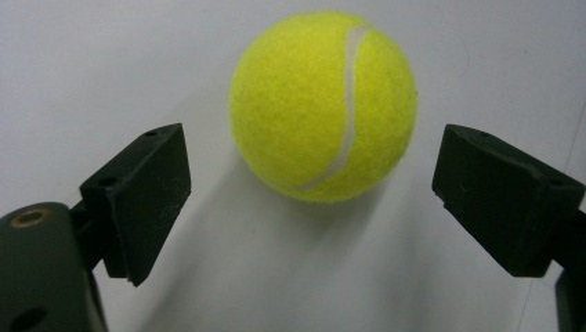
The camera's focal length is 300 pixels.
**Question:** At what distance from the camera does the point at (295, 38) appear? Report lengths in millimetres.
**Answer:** About 86 millimetres

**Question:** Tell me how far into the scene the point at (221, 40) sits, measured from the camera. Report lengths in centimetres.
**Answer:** About 16.0 centimetres

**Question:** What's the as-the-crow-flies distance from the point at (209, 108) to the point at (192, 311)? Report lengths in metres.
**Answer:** About 0.087 metres

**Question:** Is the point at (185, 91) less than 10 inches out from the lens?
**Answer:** Yes

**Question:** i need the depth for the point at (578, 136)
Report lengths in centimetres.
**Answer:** About 16.9 centimetres

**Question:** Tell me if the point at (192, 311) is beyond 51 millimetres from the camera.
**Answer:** Yes

